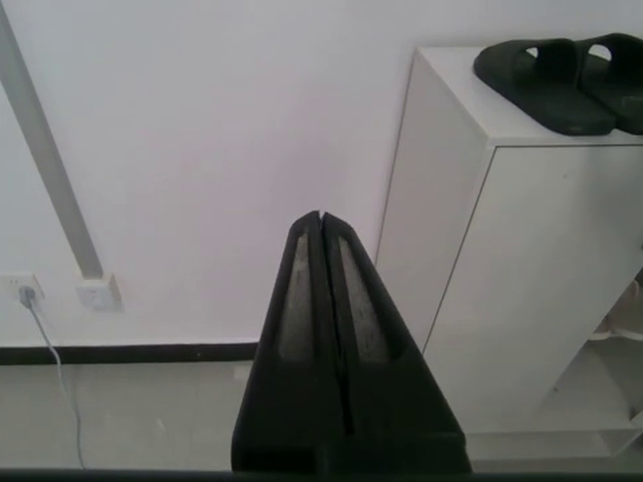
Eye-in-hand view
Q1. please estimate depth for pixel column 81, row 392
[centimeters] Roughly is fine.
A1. About 77 centimetres.

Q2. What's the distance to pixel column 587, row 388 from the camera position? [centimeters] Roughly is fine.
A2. About 78 centimetres.

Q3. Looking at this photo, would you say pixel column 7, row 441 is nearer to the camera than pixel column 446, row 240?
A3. No.

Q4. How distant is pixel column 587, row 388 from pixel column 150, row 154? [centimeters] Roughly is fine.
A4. About 81 centimetres.

